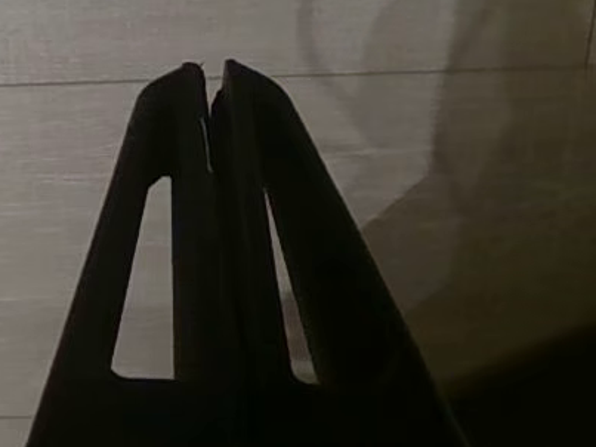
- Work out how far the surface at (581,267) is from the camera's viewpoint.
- 521mm
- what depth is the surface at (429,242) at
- 503mm
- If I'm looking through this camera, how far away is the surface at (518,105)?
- 473mm
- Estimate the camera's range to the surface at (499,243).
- 508mm
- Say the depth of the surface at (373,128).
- 468mm
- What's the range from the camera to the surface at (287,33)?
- 439mm
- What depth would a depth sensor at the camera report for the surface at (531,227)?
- 506mm
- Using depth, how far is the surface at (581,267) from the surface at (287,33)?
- 197mm
